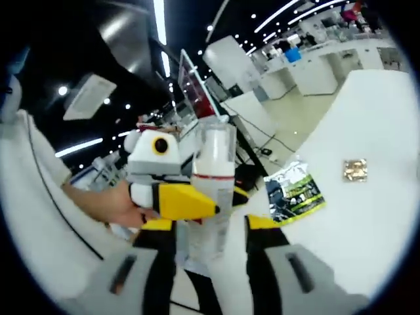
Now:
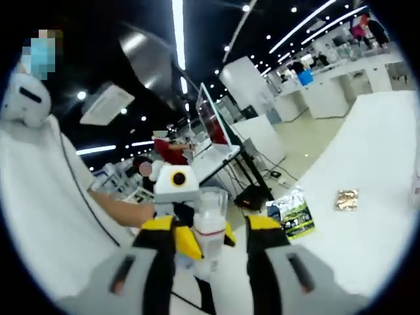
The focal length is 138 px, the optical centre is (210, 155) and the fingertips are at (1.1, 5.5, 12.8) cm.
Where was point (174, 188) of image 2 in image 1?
[154, 155]
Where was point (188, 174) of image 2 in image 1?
[170, 142]
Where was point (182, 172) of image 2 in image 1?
[165, 138]
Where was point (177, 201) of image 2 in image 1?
[157, 173]
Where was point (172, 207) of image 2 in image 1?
[150, 181]
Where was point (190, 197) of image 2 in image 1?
[172, 171]
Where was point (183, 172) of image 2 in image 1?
[165, 138]
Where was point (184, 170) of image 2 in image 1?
[167, 136]
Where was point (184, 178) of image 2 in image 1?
[166, 146]
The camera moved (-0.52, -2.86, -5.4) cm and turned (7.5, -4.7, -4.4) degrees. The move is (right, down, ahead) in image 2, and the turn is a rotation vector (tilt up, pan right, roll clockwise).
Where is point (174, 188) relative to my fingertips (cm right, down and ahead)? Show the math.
In image 1: (154, 155)
Lens distortion: too large to triangulate
Depth by eye ≈ 19.6 cm
Right of the camera ≈ -5.4 cm
Down from the camera ≈ 4.8 cm
From the fingertips = (right, down, depth) - fingertips = (-5.4, 4.8, 19.6) - (1.1, 5.5, 12.8) = (-6.5, -0.7, 6.8) cm
Between the fingers? no
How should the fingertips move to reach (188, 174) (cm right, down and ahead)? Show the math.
In image 1: (170, 142)
Lens distortion: too large to triangulate
Depth by eye ≈ 20.8 cm
Right of the camera ≈ -3.5 cm
Down from the camera ≈ 2.9 cm
From the fingertips = (right, down, depth) - fingertips = (-3.5, 2.9, 20.8) - (1.1, 5.5, 12.8) = (-4.6, -2.6, 8.0) cm
Between the fingers? no
